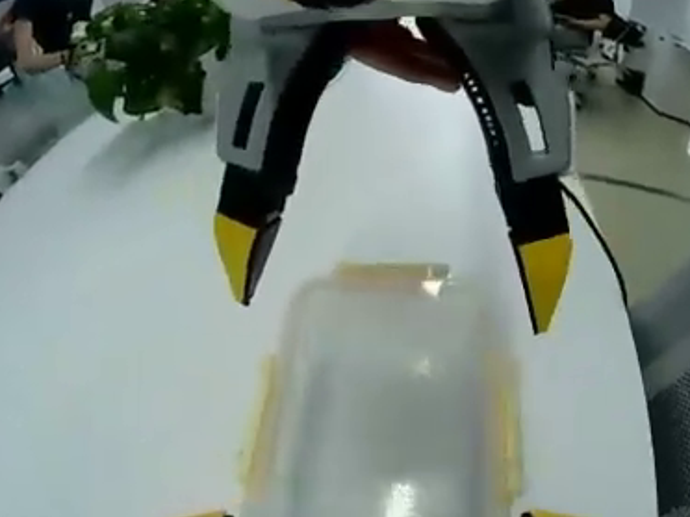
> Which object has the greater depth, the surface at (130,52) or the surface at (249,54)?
The surface at (130,52).
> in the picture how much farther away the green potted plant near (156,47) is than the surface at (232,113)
326 mm.
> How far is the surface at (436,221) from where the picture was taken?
349 mm.
